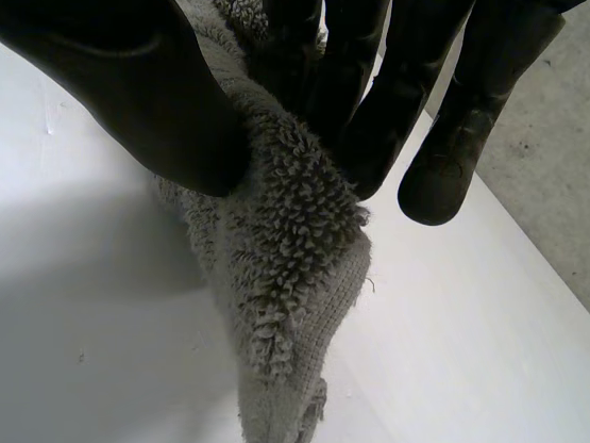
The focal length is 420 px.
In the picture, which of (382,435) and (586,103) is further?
(586,103)

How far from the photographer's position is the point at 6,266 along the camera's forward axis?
0.398ft

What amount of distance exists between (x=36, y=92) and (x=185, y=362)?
4.87 inches

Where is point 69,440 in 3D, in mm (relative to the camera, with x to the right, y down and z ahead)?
(-57, 55, 105)

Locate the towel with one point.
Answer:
[280, 282]

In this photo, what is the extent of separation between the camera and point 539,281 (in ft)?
1.650

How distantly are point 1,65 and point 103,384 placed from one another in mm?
135

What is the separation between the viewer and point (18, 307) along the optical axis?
116 millimetres

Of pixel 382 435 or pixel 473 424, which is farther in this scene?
pixel 473 424

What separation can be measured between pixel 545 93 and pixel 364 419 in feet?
1.919

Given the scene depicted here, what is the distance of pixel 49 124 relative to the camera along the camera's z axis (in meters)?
0.162

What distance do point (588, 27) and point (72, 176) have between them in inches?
25.98

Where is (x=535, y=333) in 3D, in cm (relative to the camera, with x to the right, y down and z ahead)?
(21.9, 10.3, 37.7)

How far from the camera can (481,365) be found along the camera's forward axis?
0.898ft

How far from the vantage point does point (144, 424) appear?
0.387ft

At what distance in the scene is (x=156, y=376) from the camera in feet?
0.420

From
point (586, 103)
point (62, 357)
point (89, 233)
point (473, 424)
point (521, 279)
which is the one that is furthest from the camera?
point (586, 103)

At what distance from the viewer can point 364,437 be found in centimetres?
17.4
